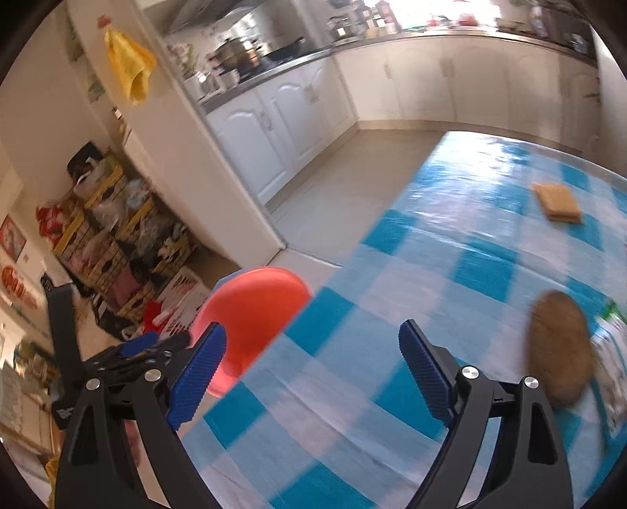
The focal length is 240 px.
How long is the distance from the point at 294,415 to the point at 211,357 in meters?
0.10

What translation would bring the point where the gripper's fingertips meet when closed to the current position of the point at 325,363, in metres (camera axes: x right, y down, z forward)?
(0.006, 0.043, 0.043)

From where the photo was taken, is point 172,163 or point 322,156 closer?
point 172,163

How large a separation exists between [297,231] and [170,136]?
0.78 m

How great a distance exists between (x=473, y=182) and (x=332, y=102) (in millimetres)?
1657

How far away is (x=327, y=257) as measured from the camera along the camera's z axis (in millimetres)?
1062

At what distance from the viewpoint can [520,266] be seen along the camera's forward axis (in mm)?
154

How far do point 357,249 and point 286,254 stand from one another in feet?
3.13

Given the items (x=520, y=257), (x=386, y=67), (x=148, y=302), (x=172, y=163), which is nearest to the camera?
(x=520, y=257)

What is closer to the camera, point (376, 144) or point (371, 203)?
point (371, 203)

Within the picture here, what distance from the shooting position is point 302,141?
1.44 m

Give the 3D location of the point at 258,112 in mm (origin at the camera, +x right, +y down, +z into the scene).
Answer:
(-316, -817, 1142)

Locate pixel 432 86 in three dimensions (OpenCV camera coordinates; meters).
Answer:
(0.776, -1.150, 1.153)

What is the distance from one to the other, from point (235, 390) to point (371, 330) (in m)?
0.13

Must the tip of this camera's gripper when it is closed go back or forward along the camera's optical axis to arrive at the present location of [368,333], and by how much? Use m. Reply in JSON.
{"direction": "forward", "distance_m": 0.047}

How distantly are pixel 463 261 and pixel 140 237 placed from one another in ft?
4.52

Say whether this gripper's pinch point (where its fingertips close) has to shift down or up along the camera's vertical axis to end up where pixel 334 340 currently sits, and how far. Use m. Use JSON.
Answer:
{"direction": "down", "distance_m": 0.028}

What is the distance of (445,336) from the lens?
0.15 metres

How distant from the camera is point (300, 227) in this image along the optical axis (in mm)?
1265

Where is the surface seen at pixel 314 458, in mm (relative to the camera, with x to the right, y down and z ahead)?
(0, 137, 124)

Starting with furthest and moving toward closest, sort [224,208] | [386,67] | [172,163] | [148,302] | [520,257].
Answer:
1. [386,67]
2. [148,302]
3. [224,208]
4. [172,163]
5. [520,257]

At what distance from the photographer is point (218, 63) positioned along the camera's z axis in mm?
1060

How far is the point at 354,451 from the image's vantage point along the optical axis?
0.12m

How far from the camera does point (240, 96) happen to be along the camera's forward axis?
102.5 cm

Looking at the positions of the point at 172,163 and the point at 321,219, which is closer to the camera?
the point at 172,163

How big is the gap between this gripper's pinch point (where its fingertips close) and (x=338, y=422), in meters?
0.08

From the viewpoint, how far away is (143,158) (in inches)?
27.49
